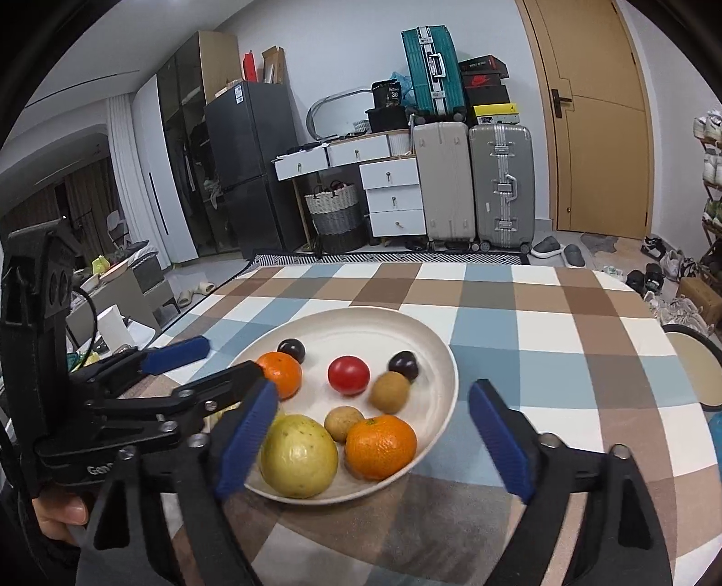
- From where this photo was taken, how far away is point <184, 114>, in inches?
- 67 in
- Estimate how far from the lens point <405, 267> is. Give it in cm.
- 41 cm
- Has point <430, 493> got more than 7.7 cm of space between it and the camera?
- yes
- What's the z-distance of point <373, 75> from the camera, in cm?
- 149 cm
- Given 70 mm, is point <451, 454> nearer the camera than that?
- no
